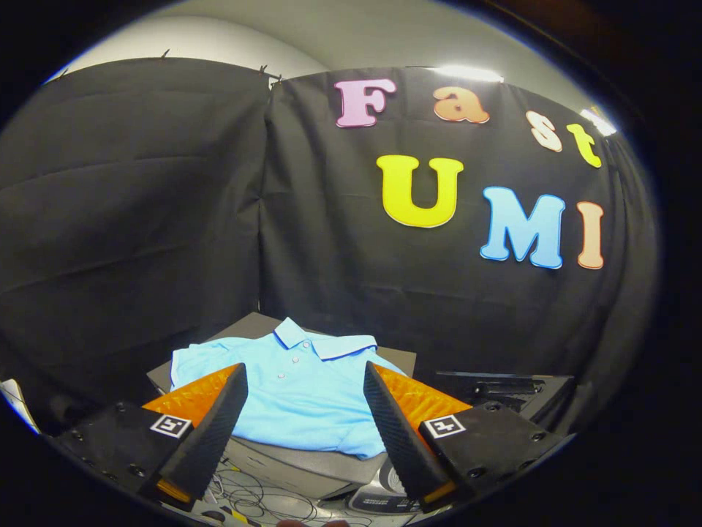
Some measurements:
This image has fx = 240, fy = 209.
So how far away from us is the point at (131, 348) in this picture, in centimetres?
Approximately 53.0 cm.

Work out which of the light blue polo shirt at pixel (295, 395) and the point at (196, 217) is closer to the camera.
The light blue polo shirt at pixel (295, 395) is nearer the lens.

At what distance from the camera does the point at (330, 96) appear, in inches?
About 33.3 in.

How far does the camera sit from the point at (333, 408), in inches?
Maybe 9.8 in.

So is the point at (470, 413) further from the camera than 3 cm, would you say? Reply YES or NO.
YES

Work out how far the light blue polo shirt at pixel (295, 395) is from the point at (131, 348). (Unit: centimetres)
Roughly 76.9 cm.

